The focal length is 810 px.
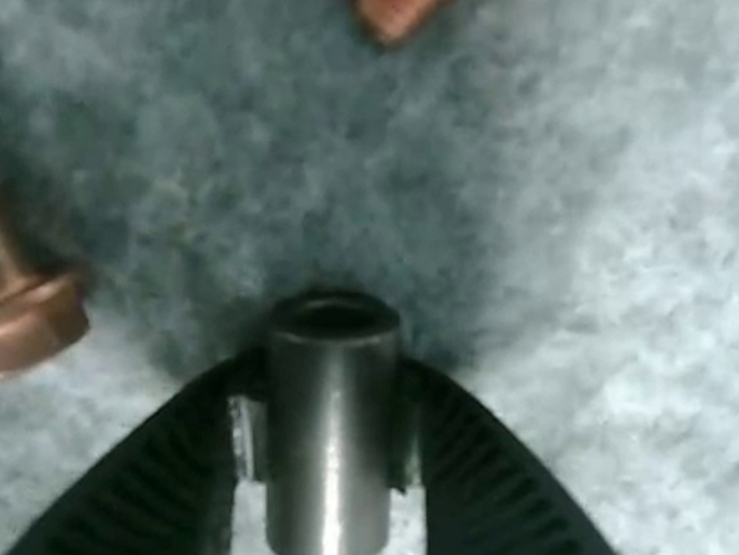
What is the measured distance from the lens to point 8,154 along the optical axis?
0.120 metres

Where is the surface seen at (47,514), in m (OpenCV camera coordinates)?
(-0.034, 0.025, 0.089)

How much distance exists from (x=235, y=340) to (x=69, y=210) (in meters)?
0.033

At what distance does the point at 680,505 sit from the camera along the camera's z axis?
14.5 cm

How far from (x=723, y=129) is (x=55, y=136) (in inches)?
3.82

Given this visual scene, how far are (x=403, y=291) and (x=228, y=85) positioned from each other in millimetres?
41

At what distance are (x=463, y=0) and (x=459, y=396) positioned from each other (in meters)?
0.054

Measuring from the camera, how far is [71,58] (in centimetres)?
11.4

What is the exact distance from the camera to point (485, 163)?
11.9 cm

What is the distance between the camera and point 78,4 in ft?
0.363

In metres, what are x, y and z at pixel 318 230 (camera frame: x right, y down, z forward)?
(-0.008, -0.007, 0.125)

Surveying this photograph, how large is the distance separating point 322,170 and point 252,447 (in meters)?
0.041

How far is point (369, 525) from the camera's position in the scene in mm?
119

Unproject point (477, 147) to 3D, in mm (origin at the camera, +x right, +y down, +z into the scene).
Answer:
(16, -19, 118)

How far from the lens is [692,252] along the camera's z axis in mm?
125

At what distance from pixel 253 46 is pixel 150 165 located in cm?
2.4

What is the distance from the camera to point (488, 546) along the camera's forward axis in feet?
0.297

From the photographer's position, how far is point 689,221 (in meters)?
0.122
